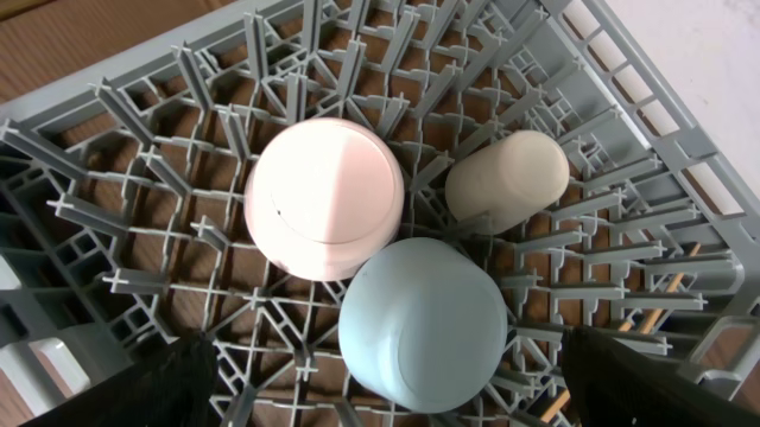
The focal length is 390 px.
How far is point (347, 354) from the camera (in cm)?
25.5
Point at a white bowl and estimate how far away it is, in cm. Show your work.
Location: (323, 195)
Edges: (264, 256), (380, 140)
Apparent size = sqrt((380 - 264)^2 + (256 - 140)^2) = 164 px
Real size ≈ 11.2 cm
Depth = focal length * real size / apparent size = 390 * 11.2 / 164 = 26.6 cm
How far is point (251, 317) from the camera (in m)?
0.306
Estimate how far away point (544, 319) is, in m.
0.363
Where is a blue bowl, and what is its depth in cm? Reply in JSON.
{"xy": [423, 320], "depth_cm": 23.4}
